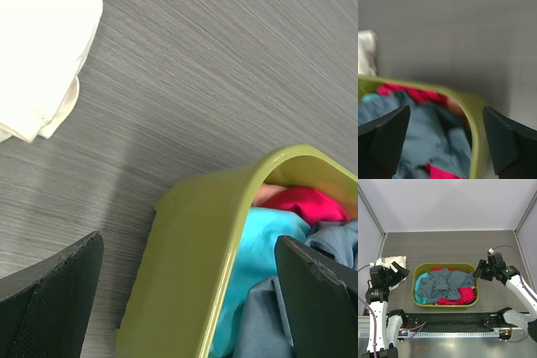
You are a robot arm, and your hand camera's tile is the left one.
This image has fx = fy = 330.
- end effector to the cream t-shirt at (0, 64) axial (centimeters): 13.3
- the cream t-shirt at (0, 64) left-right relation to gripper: left
